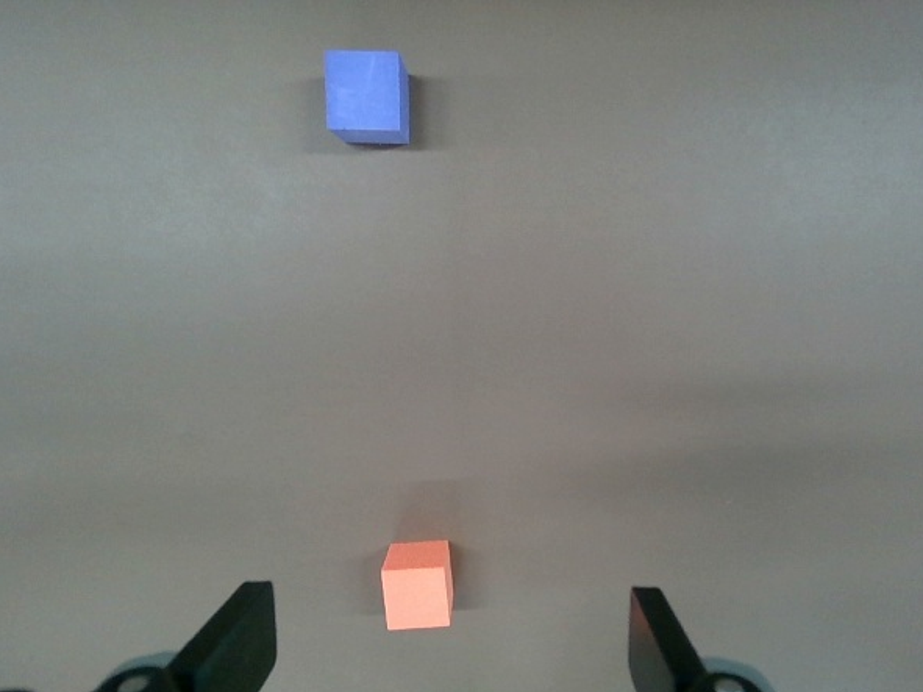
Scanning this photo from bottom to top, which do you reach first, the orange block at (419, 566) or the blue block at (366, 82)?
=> The orange block.
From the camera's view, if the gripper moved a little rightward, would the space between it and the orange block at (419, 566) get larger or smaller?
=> Larger.
